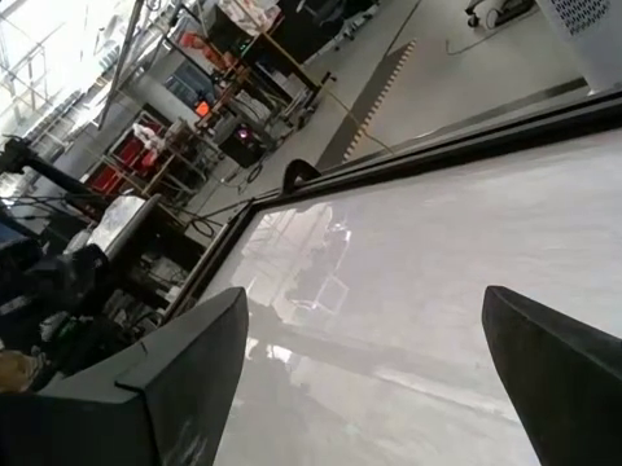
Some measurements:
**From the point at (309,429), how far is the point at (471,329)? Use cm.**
They're about 15.2cm apart.

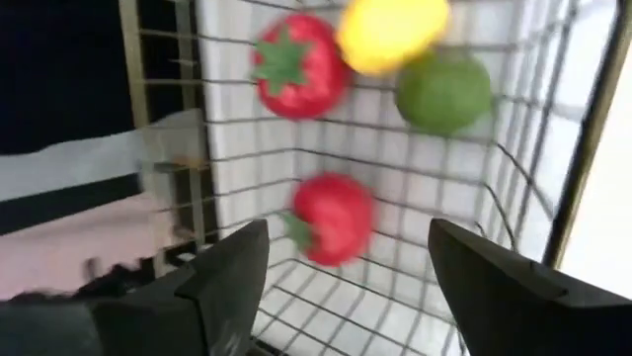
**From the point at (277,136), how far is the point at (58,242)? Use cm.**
They're about 159.6cm apart.

